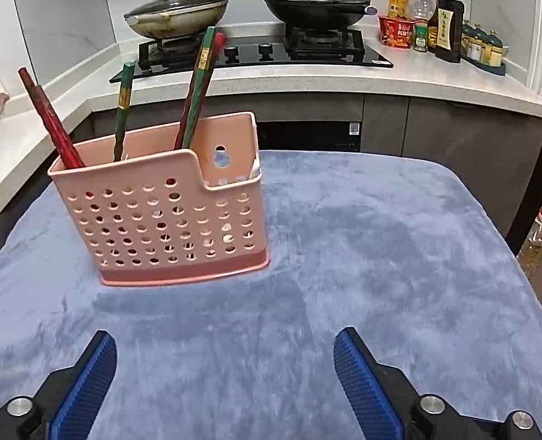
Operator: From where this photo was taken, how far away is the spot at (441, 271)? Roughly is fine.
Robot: 33 cm.
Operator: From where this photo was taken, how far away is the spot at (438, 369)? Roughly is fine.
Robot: 25 cm.
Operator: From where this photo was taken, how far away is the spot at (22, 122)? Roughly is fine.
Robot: 68 cm.
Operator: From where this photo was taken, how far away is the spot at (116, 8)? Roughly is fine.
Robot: 107 cm.
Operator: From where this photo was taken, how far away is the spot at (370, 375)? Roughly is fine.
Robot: 9 cm.
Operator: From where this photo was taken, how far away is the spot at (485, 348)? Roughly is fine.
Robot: 25 cm.
